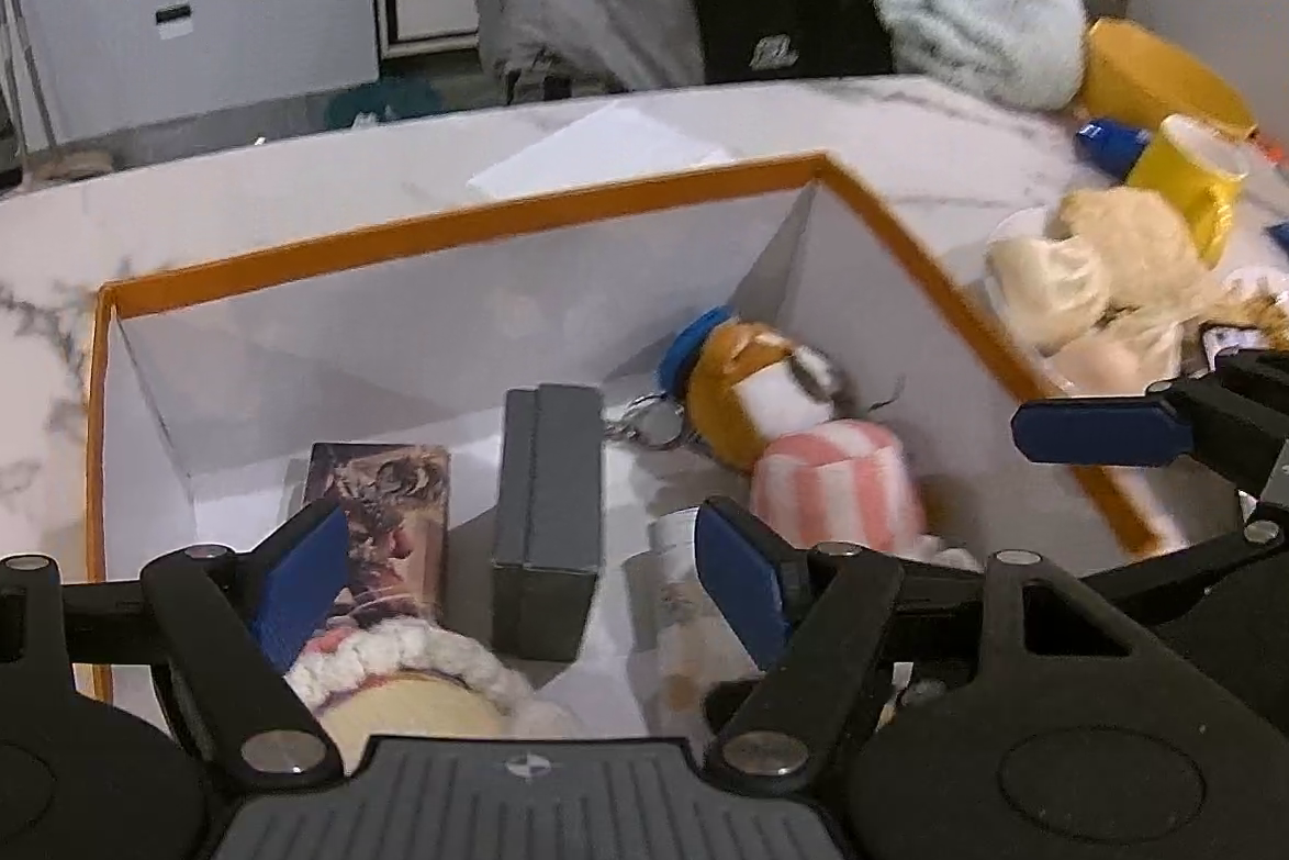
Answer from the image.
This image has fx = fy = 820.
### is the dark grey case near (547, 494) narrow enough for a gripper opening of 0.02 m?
no

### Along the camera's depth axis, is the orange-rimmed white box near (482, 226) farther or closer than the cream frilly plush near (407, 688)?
farther

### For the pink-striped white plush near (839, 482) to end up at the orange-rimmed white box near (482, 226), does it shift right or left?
left

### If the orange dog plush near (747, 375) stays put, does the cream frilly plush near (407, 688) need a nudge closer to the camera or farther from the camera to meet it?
farther

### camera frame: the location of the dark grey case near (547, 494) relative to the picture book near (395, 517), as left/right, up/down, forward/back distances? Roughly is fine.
0.06 m right, 0.02 m up, 0.05 m back

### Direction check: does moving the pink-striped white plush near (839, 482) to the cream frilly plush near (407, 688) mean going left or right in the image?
left

